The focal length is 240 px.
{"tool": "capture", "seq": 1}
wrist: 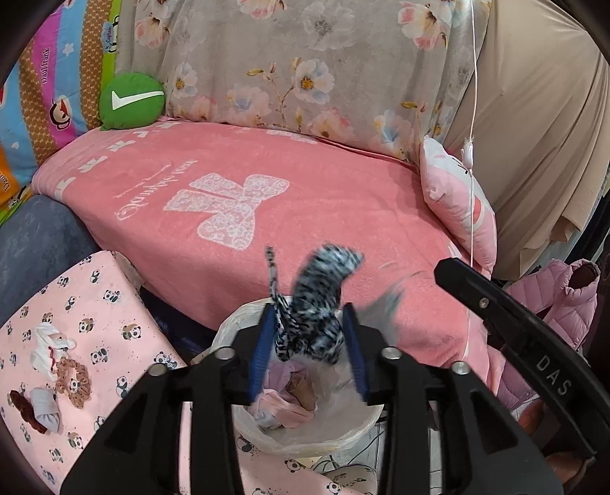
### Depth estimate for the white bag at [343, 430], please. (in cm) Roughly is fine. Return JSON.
{"answer_cm": 25}

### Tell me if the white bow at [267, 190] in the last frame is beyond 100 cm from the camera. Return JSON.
{"answer": false}

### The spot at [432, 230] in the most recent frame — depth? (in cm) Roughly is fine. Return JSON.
{"answer_cm": 55}

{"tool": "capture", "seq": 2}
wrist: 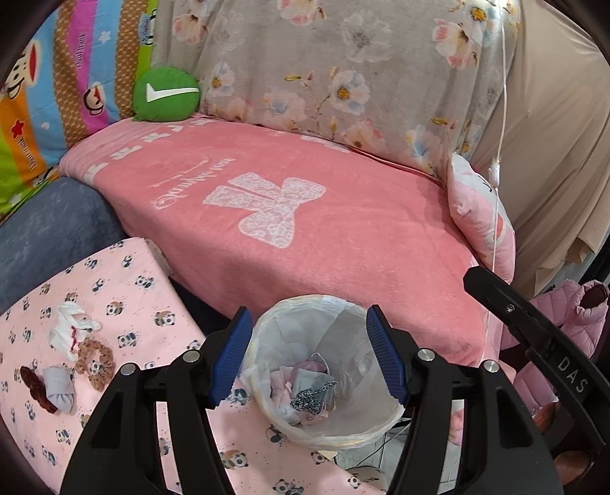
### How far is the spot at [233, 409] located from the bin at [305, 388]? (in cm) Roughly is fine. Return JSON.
{"answer_cm": 23}

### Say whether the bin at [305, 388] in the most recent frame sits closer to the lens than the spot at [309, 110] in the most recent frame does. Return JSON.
{"answer": true}

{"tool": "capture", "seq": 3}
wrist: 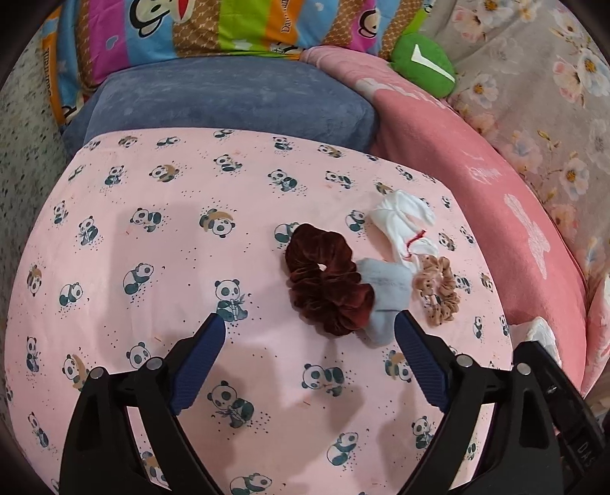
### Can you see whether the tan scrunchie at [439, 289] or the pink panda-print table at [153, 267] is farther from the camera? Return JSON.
{"answer": "tan scrunchie"}

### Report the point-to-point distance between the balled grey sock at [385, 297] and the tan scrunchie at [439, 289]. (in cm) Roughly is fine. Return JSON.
{"answer_cm": 12}

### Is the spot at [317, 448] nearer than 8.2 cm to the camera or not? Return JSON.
{"answer": false}

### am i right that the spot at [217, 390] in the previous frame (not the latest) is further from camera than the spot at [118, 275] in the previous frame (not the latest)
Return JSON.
{"answer": false}

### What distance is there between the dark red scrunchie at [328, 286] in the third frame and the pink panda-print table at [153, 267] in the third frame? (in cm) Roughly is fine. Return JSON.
{"answer_cm": 15}

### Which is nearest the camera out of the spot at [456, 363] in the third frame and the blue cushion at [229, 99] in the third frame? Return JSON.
{"answer": "spot at [456, 363] in the third frame"}

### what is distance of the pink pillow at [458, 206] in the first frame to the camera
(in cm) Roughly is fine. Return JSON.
{"answer_cm": 51}

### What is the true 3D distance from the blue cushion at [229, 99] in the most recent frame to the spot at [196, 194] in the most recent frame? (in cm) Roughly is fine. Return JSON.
{"answer_cm": 26}

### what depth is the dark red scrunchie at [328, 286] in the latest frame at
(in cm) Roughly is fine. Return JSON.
{"answer_cm": 16}

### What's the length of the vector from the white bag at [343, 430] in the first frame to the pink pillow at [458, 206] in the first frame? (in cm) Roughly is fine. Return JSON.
{"answer_cm": 56}

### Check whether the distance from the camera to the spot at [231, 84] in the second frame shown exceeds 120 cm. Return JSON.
{"answer": false}

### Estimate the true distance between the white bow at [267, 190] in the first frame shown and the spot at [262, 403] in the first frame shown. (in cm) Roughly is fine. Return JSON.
{"answer_cm": 46}

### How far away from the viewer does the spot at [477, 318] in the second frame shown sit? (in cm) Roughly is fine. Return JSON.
{"answer_cm": 39}

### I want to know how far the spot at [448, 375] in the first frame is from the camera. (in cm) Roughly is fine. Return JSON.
{"answer_cm": 7}

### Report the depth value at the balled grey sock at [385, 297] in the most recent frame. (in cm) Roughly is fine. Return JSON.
{"answer_cm": 17}

